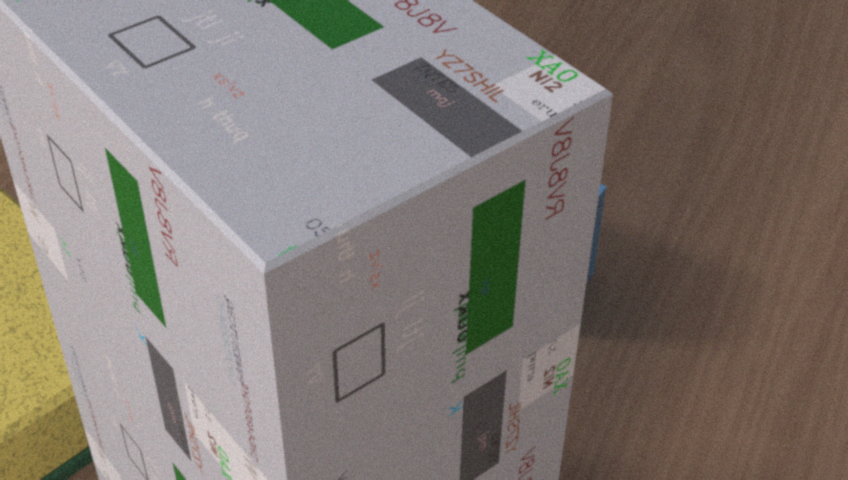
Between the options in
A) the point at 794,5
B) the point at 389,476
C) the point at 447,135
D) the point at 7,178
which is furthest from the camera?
the point at 794,5

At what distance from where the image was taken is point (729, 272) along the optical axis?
1.312ft

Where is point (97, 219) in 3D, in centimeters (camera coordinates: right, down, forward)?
(-5.3, -0.3, 20.1)

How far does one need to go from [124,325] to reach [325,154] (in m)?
0.069

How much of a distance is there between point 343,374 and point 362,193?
0.029 metres

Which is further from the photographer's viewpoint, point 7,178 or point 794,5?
point 794,5

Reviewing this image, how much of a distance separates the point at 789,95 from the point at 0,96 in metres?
0.334

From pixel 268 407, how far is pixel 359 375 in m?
0.014

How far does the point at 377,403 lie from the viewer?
7.22 inches

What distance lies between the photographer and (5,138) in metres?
0.227

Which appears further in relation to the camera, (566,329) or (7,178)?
(7,178)

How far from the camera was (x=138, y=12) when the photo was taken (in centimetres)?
19.1

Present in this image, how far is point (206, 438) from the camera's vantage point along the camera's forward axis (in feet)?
0.673

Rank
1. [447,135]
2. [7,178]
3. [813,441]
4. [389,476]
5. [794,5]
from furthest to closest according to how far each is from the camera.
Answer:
[794,5], [7,178], [813,441], [389,476], [447,135]

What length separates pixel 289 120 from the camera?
0.562ft

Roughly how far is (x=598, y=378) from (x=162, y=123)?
22.2cm

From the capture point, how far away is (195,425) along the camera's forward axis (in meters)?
0.207

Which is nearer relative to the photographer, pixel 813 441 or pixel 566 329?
pixel 566 329

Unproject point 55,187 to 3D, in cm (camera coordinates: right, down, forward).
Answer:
(-6.4, -0.9, 21.3)

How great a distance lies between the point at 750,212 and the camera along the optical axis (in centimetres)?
42.1

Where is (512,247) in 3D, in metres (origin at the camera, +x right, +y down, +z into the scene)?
(0.013, 0.001, 0.184)

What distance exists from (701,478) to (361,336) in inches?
7.75

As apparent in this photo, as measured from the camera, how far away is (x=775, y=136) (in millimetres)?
452
